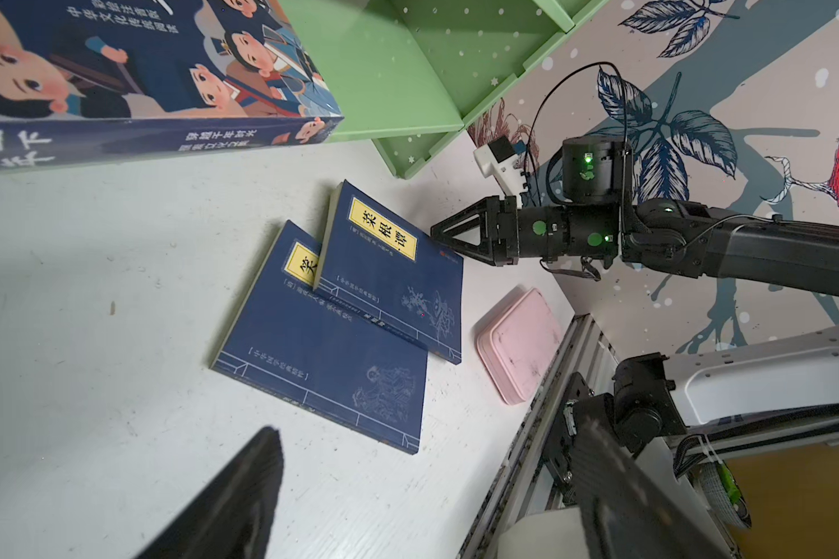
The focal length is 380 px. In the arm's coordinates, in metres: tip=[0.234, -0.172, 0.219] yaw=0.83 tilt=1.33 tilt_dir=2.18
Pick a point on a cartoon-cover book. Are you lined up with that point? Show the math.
Cartoon-cover book: at (65, 25)
Going straight down, the gripper lands at: (164, 546)
Error right in the image ~ -0.133 m
Error up in the image ~ 0.119 m
Image right, in the arm's axes = (cos(yaw), sin(yaw)) = (cos(0.83), sin(0.83)) = (0.675, 0.738)
Image up, in the arm's axes = (-sin(yaw), cos(yaw)) = (-0.738, 0.675)
Move = error right * image right + error up * image up = -0.133 * (0.675, 0.738) + 0.119 * (-0.738, 0.675) = (-0.178, -0.018) m
Goal = tip + move = (0.234, -0.172) + (-0.178, -0.018) = (0.056, -0.190) m
Distance to move = sqrt((-0.178)**2 + (-0.018)**2) = 0.179 m
Lined up (within 0.02 m)? 0.179 >= 0.02, so no
